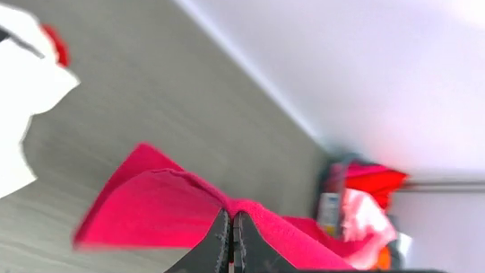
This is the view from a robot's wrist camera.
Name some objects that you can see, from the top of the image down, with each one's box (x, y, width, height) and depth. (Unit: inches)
1. red cloth: [325, 163, 83, 48]; 38.0 in
2. white cloth: [397, 233, 15, 29]; 37.7 in

